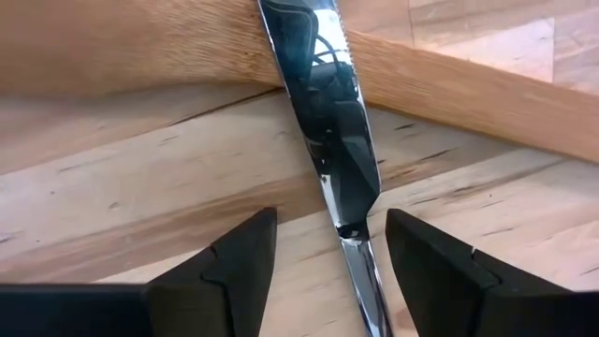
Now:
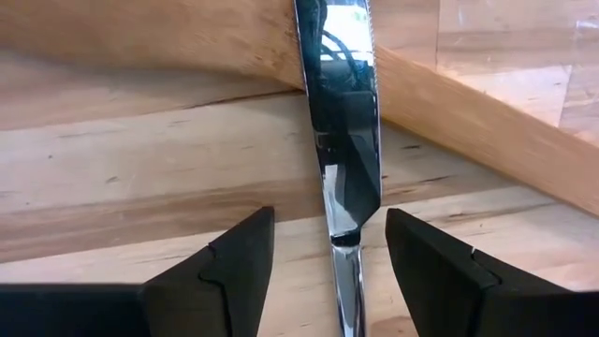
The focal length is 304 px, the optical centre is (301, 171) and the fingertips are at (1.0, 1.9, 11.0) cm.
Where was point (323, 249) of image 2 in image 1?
[333, 243]
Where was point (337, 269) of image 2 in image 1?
[350, 262]
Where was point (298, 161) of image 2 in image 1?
[291, 159]
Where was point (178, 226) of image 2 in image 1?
[185, 241]
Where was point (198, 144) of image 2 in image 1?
[190, 158]
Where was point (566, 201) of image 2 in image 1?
[576, 157]
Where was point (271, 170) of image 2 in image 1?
[266, 172]
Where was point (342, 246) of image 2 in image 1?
[351, 238]
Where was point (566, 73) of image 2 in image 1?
[550, 26]
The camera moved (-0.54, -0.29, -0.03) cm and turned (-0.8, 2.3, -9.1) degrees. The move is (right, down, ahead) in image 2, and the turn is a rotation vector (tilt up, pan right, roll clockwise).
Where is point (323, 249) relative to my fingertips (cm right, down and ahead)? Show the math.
Match in image 1: (333, 243)
Lens distortion: small
Without the rotation = (333, 243) rotated by (0.8, -2.3, 9.1) degrees = (309, 242)
Disparity in x = 309 − 323 = -14 px
Pixels from centre = 309 − 301 = 8 px
Depth = (focal length × move right − pixels from centre × move ahead) / disparity = (304 × (-0.54) − 8 × (-0.03)) / (-14) = (-164.16 − (-0.24)) / (-14) = -163.92 / (-14) = 11.7 cm
Right of the camera = (x − centre x) × depth / focal length = (323 − 301) × 11.7 / 304 = 0.8 cm
Down from the camera = (y − centre y) × depth / focal length = (249 − 171) × 11.7 / 304 = 3.0 cm
Offset = (right, down, depth) − fingertips = (0.8, 3.0, 11.7) − (1.0, 1.9, 11.0) = (-0.2, 1.1, 0.7) cm
Would the fingertips close on that exact spot? maybe
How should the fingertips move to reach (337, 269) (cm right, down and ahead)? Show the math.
Match in image 1: (350, 262)
Lens distortion: small
Without the rotation = (350, 262) rotated by (0.8, -2.3, 9.1) degrees = (323, 263)
Disparity in x = 323 − 337 = -14 px
Pixels from centre = 323 − 301 = 22 px
Depth = (focal length × move right − pixels from centre × move ahead) / disparity = (304 × (-0.54) − 22 × (-0.03)) / (-14) = (-164.16 − (-0.66)) / (-14) = -163.5 / (-14) = 11.7 cm
Right of the camera = (x − centre x) × depth / focal length = (337 − 301) × 11.7 / 304 = 1.4 cm
Down from the camera = (y − centre y) × depth / focal length = (269 − 171) × 11.7 / 304 = 3.8 cm
Offset = (right, down, depth) − fingertips = (1.4, 3.8, 11.7) − (1.0, 1.9, 11.0) = (0.4, 1.9, 0.7) cm
Would the fingertips close on that exact spot? no
